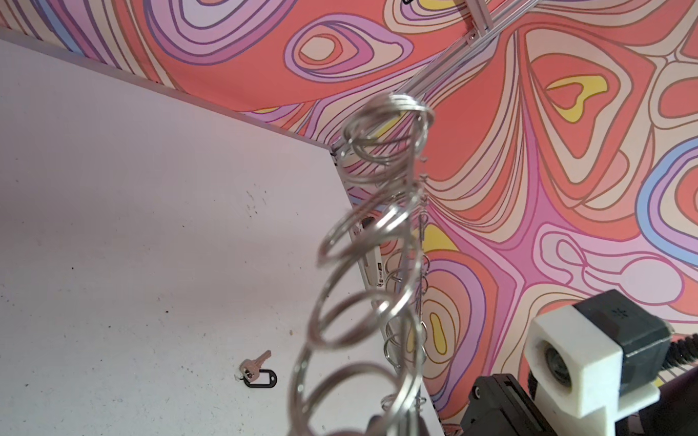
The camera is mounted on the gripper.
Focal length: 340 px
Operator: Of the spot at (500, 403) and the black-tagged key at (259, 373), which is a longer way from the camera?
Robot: The more distant is the black-tagged key at (259, 373).
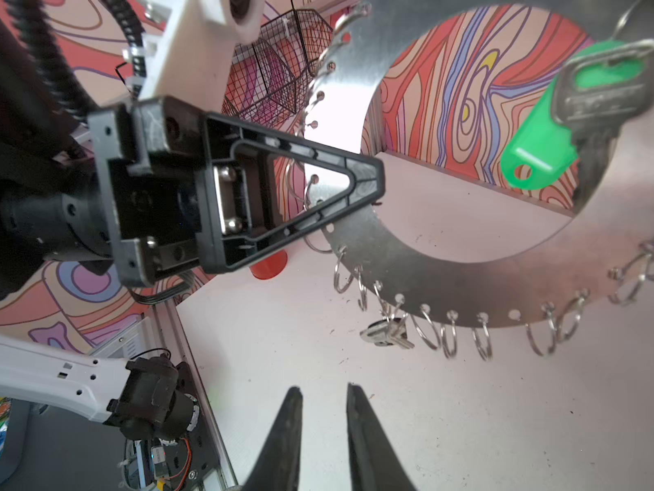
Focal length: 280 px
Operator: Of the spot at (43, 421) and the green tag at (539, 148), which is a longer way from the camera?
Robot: The more distant is the spot at (43, 421).
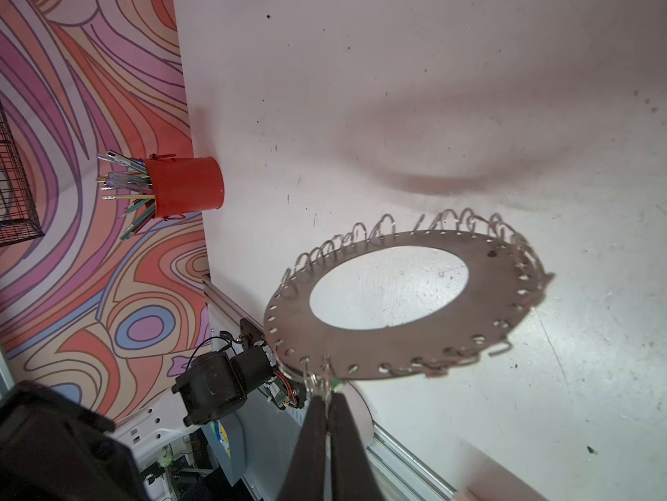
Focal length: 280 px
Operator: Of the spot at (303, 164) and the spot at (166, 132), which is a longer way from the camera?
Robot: The more distant is the spot at (166, 132).
